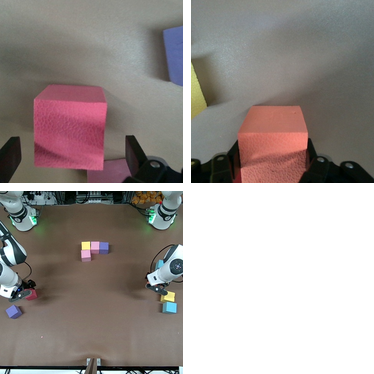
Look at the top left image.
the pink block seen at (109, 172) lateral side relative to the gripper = right
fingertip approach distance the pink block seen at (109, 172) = 2.2 cm
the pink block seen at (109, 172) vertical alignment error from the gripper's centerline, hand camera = 5.0 cm down
